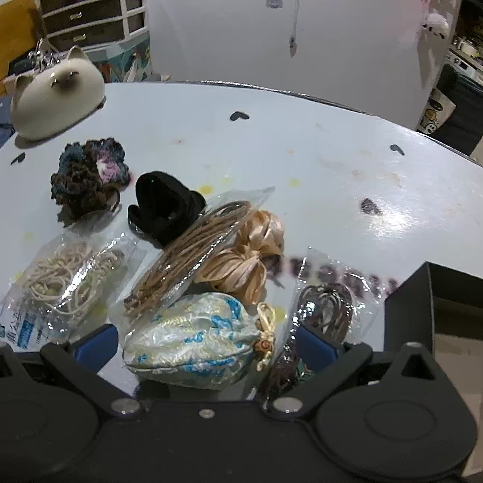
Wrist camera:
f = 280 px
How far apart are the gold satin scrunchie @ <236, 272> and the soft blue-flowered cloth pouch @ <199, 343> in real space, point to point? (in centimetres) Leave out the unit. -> 6.7
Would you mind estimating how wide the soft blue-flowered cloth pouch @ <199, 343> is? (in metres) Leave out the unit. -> 0.070
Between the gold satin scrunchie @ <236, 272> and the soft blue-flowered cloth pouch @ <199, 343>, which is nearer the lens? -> soft blue-flowered cloth pouch
